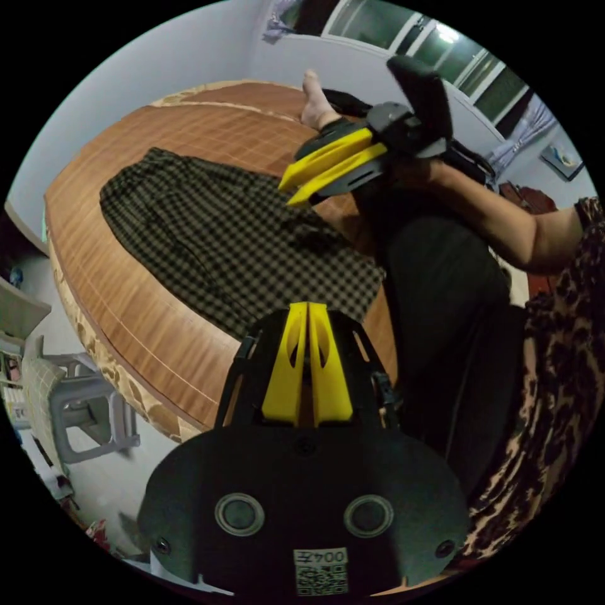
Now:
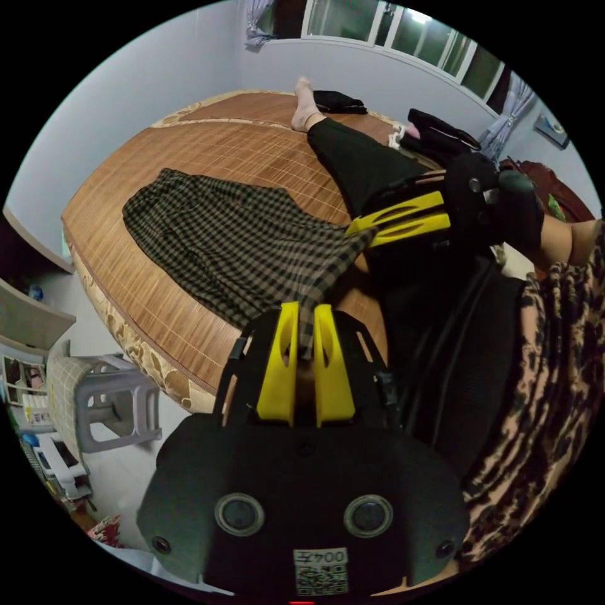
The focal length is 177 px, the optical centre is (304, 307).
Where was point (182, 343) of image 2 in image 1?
[168, 373]
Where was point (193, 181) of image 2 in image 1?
[185, 163]
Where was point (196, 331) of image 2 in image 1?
[185, 359]
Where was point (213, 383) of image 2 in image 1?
[210, 423]
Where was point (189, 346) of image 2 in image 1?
[177, 378]
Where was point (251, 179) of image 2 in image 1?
[257, 170]
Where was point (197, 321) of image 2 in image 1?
[187, 345]
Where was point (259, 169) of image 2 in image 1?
[267, 162]
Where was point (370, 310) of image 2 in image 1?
[384, 336]
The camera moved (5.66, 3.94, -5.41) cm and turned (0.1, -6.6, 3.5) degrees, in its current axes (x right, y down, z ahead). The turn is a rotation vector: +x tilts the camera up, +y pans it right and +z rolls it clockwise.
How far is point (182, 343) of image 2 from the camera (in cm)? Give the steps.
Same point in image 1: (168, 373)
Lens distortion: too large to triangulate
Depth by eye ≈ 27.5 cm
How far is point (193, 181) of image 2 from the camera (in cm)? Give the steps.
Same point in image 1: (185, 163)
Lens distortion: too large to triangulate
Depth by eye ≈ 34.6 cm
